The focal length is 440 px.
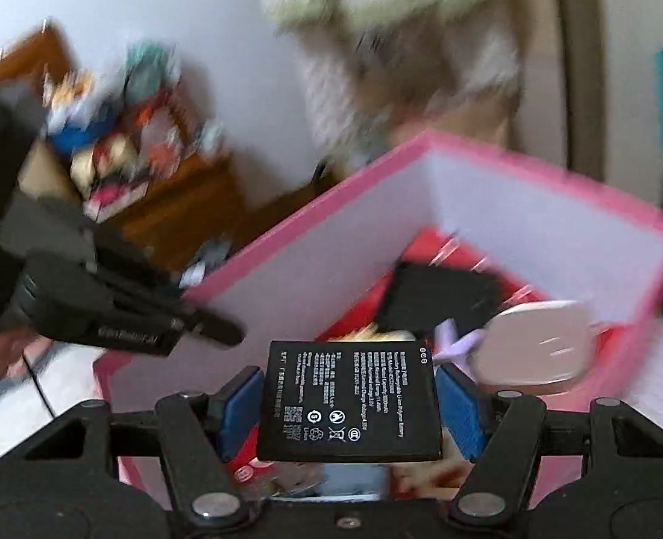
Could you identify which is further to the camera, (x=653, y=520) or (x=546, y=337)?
(x=546, y=337)

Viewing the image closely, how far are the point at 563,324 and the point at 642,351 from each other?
0.065 metres

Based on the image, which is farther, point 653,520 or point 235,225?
point 235,225

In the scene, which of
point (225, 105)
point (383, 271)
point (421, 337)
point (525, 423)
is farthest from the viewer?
point (225, 105)

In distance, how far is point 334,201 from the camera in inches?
11.97

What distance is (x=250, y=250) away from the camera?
0.917 feet

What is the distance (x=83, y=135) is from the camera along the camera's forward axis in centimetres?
106.0

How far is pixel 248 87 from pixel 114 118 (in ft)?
1.563

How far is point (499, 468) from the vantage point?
6.4 cm

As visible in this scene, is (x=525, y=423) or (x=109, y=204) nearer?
(x=525, y=423)

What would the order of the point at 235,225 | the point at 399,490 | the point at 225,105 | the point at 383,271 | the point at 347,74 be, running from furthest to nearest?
the point at 225,105 → the point at 235,225 → the point at 347,74 → the point at 383,271 → the point at 399,490

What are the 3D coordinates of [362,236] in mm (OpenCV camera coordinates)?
(23, -25, 333)

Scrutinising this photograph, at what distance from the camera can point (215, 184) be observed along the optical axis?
3.781ft

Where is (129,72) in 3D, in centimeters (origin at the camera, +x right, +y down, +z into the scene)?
(-58.4, -56.4, 111.4)

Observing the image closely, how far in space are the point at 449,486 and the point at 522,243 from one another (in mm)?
181

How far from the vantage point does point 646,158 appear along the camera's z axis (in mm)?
790

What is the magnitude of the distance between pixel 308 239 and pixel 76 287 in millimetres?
166

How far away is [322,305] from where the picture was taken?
33.7 centimetres

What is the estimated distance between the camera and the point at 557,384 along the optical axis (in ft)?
0.694

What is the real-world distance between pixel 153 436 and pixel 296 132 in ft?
5.212

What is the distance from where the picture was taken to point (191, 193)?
1.134 metres

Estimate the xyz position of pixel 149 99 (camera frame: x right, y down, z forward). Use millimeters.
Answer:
(-537, -500, 1184)

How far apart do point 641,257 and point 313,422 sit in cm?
22.2
